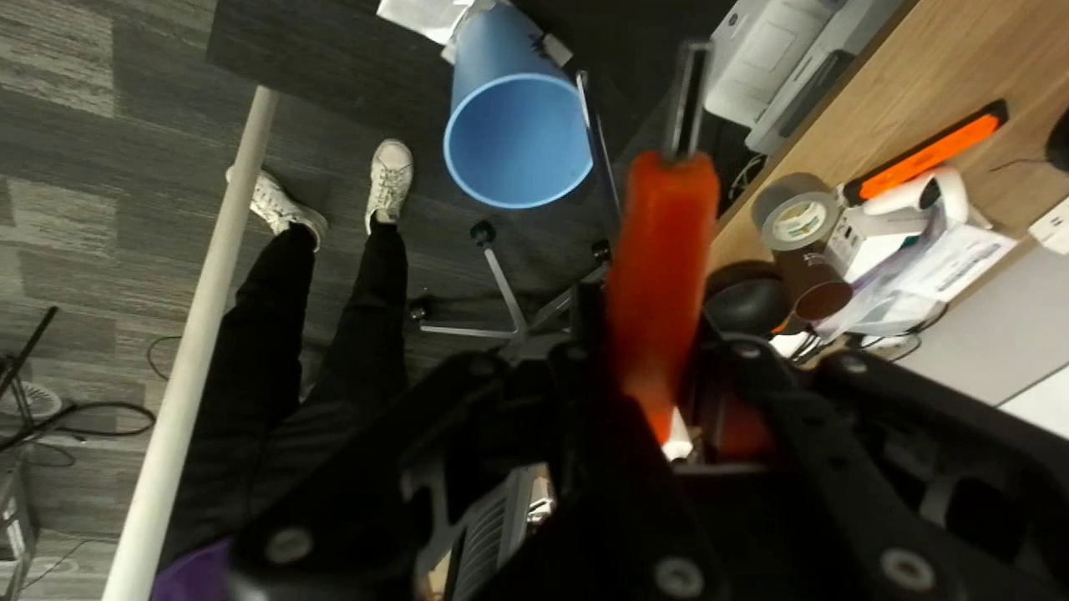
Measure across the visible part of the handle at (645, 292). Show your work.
Physical size: about 2.1 cm
Edge pixels: (605, 286), (701, 302)
Size in pixels = sqrt((701 - 605)^2 + (302 - 286)^2) = 97 px
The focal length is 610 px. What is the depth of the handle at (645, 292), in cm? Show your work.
Depth = focal length * physical size / size in pixels = 610 * 2.1 / 97 = 13.2 cm
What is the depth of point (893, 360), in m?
1.205
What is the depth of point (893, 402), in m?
0.110
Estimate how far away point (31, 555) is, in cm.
324.5
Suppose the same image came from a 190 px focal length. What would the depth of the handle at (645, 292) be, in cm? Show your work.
Depth = focal length * physical size / size in pixels = 190 * 2.1 / 97 = 4.1 cm
